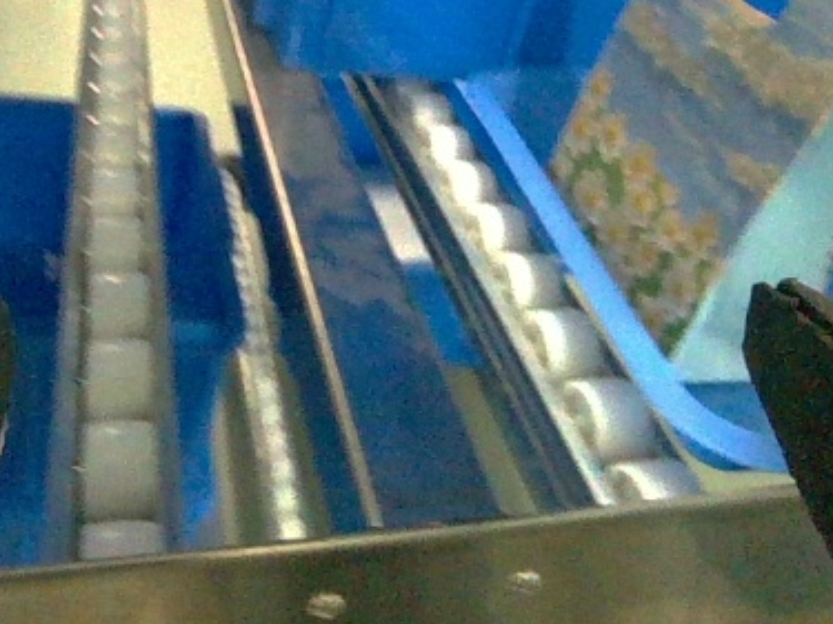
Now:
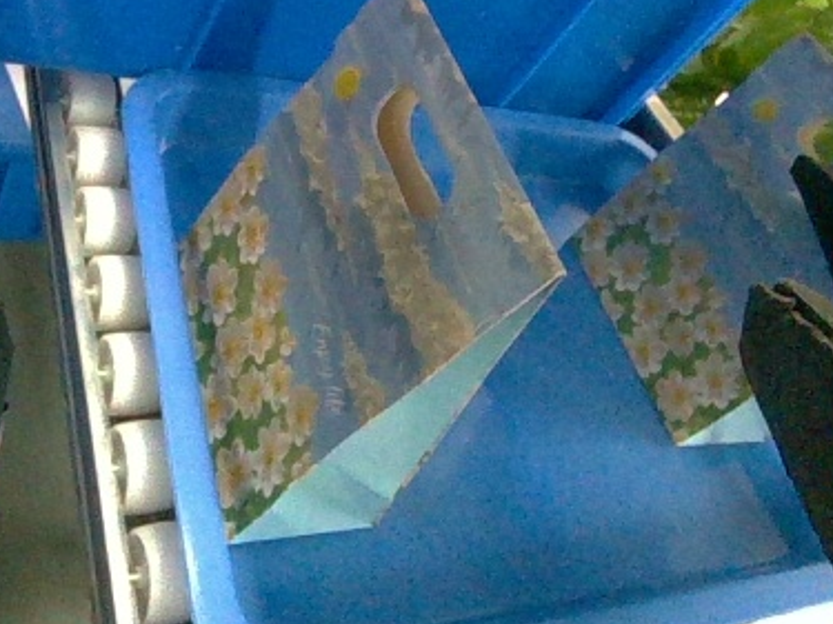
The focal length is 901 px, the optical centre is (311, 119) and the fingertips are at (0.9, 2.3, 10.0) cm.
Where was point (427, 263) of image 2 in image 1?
[787, 50]
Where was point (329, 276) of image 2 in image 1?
[695, 120]
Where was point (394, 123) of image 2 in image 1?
out of view
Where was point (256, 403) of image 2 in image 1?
[652, 258]
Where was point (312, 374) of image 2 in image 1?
[701, 200]
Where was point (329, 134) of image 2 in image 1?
[665, 14]
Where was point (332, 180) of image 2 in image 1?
[677, 46]
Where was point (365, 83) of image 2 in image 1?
out of view
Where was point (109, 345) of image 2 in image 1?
[503, 264]
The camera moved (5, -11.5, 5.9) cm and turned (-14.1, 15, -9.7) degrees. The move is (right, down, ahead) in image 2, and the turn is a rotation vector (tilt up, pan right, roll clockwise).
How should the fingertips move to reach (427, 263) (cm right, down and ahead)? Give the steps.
Match in image 1: (787, 50)
Lens distortion: small
With the camera's turn undone = (787, 50) rotated by (14.1, -15, 9.7) degrees = (551, -105)
Parallax in y = -105 − 263 = -368 px
Pixels from centre = -105 − 119 = -224 px
Depth = (focal length × move down − pixels from centre × move ahead) / parallax = (901 × (-11.5) − (-224) × 5.9) / (-368) = (-10361.5 − (-1321.6)) / (-368) = -9039.9 / (-368) = 24.6 cm
Right of the camera = (x − centre x) × depth / focal length = (427 − 311) × 24.6 / 901 = 3.2 cm
Down from the camera = (y − centre y) × depth / focal length = (263 − 119) × 24.6 / 901 = 3.9 cm
From the fingertips = (right, down, depth) − fingertips = (3.2, 3.9, 24.6) − (0.9, 2.3, 10.0) = (2.3, 1.6, 14.6) cm
Would closing now pinch that exact spot? no
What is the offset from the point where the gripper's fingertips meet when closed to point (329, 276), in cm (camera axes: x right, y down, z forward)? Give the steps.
Match in image 1: (695, 120)
Lens distortion: small
With the camera's turn undone = (695, 120) rotated by (14.1, -15, 9.7) degrees = (457, -55)
Parallax in y = -55 − 276 = -331 px
Pixels from centre = -55 − 119 = -174 px
Depth = (focal length × move down − pixels from centre × move ahead) / parallax = (901 × (-11.5) − (-174) × 5.9) / (-331) = (-10361.5 − (-1026.6)) / (-331) = -9334.9 / (-331) = 28.2 cm
Right of the camera = (x − centre x) × depth / focal length = (329 − 311) × 28.2 / 901 = 0.6 cm
Down from the camera = (y − centre y) × depth / focal length = (276 − 119) × 28.2 / 901 = 4.9 cm
From the fingertips = (right, down, depth) − fingertips = (0.6, 4.9, 28.2) − (0.9, 2.3, 10.0) = (-0.3, 2.6, 18.2) cm
Would closing now pinch that exact spot? no
